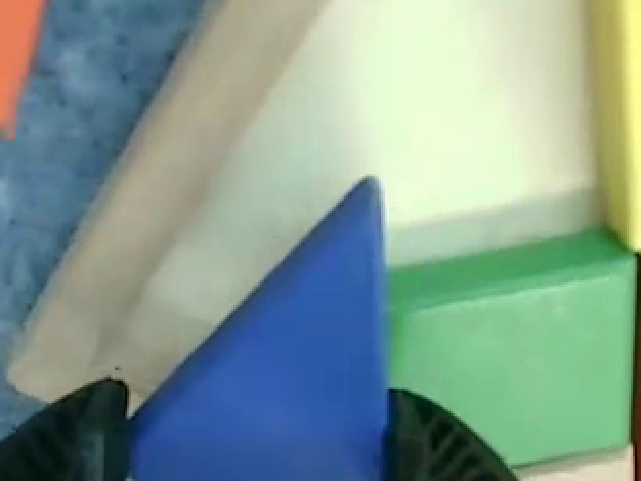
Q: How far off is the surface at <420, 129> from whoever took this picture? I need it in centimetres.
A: 11.4 cm
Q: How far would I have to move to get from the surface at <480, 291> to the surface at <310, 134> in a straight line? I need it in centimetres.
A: 3.0 cm
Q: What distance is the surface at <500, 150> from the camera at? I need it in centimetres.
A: 11.6 cm
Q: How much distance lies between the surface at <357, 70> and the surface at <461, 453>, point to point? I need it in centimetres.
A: 4.6 cm
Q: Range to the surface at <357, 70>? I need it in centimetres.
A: 10.8 cm
